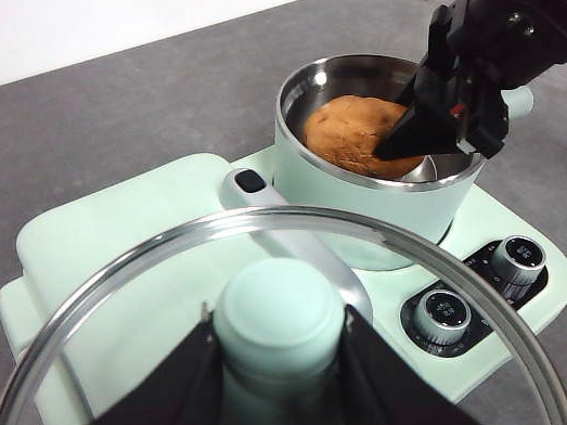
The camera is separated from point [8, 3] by 0.54 metres.
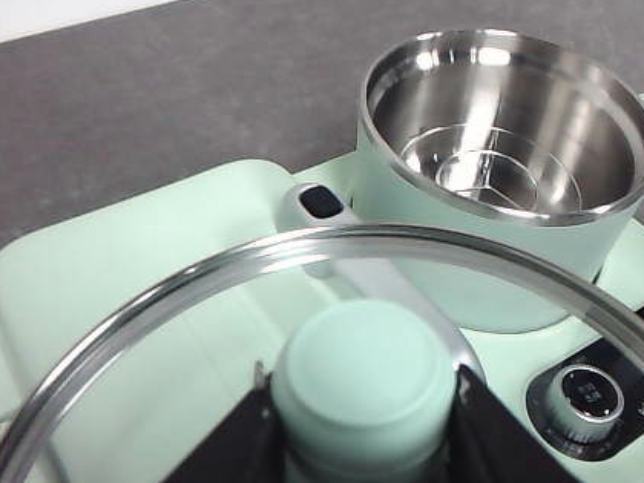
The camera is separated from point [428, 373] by 0.11 metres.
